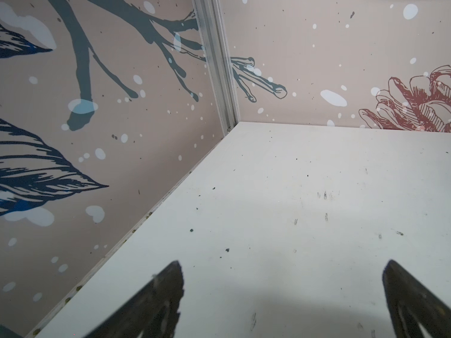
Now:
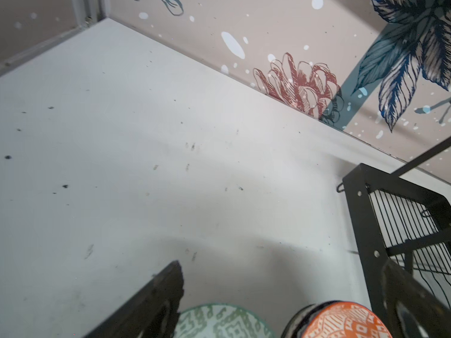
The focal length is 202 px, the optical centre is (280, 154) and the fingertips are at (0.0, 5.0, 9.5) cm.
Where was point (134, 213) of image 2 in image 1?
[286, 274]
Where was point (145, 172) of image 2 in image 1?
[286, 229]
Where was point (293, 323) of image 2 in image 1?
out of view
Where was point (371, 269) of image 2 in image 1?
out of view
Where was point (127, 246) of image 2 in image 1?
[287, 315]
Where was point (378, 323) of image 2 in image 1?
out of view
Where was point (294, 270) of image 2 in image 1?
out of view
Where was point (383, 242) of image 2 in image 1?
out of view
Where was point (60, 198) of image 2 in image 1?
[225, 263]
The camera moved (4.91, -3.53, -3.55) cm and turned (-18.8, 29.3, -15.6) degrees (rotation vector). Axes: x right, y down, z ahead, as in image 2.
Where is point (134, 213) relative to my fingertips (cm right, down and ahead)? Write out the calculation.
In image 1: (286, 274)
Lens distortion: small, but non-square pixels can throw off triangulation
Depth by eye ≈ 23.4 cm
Right of the camera ≈ -17.0 cm
Down from the camera ≈ 6.4 cm
Offset = (right, down, depth) − fingertips = (-17.0, 6.4, 23.4) − (0.0, 5.0, 9.5) = (-17.0, 1.4, 13.9) cm
Between the fingers? no
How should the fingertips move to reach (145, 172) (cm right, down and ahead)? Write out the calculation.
In image 1: (286, 229)
Lens distortion: small, but non-square pixels can throw off triangulation
Depth by eye ≈ 26.5 cm
Right of the camera ≈ -17.8 cm
Down from the camera ≈ 2.2 cm
Offset = (right, down, depth) − fingertips = (-17.8, 2.2, 26.5) − (0.0, 5.0, 9.5) = (-17.8, -2.8, 17.0) cm
Between the fingers? no
